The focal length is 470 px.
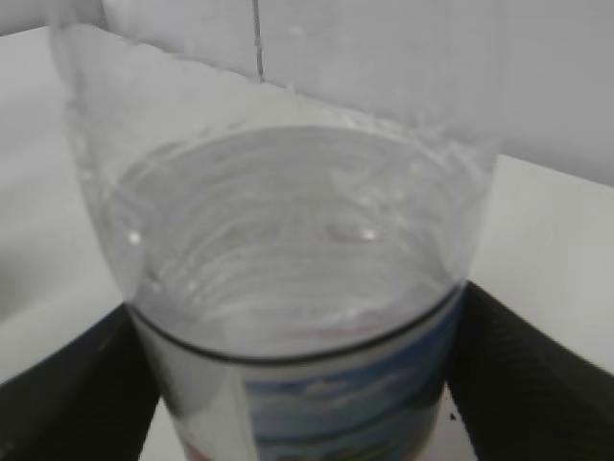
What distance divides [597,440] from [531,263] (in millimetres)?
205

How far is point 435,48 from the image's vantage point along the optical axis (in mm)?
364

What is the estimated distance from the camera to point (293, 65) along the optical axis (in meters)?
0.456

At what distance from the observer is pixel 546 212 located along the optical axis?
28.8 centimetres

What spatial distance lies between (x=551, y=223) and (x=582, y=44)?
0.119 metres

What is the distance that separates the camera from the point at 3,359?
19.8 centimetres

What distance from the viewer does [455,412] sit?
180 mm

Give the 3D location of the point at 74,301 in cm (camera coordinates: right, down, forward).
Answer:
(-11.3, 4.2, 22.8)

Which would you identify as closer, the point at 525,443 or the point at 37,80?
the point at 525,443

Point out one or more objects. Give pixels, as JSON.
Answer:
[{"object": "water", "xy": [288, 231]}]

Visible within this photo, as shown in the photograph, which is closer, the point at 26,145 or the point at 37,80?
the point at 26,145

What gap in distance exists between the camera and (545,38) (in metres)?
0.313

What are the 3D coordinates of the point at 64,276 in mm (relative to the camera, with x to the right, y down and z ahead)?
(-126, 32, 244)

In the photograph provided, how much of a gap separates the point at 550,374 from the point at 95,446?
7.8 cm

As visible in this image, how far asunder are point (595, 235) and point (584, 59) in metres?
0.118

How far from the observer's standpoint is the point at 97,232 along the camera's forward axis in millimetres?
276

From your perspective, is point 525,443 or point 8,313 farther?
point 8,313

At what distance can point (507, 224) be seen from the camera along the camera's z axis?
0.279 m
